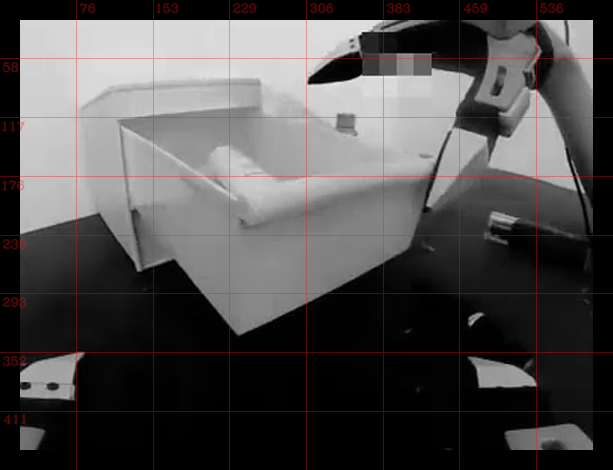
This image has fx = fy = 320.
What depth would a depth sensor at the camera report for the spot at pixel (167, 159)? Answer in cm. 12.6 cm
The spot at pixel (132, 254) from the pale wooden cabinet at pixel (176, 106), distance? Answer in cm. 12.7 cm
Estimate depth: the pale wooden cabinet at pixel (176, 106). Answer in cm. 21.5 cm
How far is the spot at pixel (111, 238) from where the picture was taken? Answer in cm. 29.0 cm
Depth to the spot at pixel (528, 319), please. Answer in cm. 17.4 cm
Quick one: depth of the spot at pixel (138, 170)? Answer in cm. 16.9 cm
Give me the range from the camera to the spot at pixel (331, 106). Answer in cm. 63.5 cm
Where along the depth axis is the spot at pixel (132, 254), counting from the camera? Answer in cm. 23.8 cm
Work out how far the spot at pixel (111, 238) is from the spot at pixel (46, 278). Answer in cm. 9.4 cm
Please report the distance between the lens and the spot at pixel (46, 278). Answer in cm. 20.5 cm
